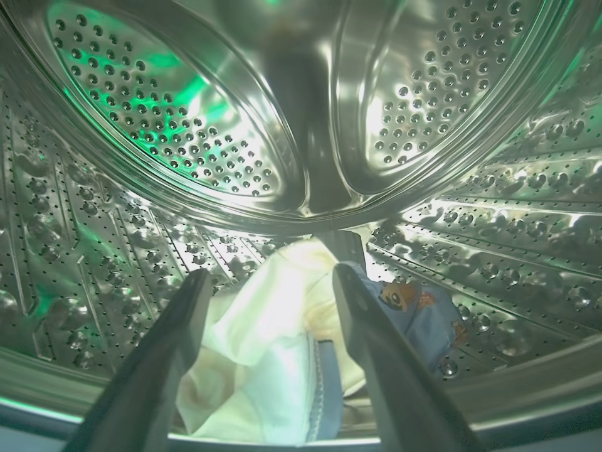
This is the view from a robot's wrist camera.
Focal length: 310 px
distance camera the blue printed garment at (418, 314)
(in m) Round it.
0.27m
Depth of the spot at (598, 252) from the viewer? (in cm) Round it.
22cm
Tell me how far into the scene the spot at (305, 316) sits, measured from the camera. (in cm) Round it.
15cm
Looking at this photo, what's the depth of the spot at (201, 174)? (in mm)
382mm
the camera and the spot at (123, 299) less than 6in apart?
no
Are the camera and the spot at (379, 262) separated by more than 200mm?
yes
